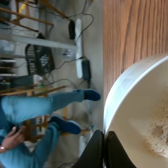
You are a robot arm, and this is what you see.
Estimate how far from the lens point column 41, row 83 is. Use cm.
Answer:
Roughly 238.1 cm
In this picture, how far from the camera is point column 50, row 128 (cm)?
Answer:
Roughly 138.1 cm
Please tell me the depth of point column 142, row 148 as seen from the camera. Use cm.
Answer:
Roughly 11.9 cm
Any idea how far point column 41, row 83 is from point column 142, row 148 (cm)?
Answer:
Roughly 236.1 cm
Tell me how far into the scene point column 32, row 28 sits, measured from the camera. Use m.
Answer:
Roughly 2.426 m
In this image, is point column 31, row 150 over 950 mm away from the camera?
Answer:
Yes
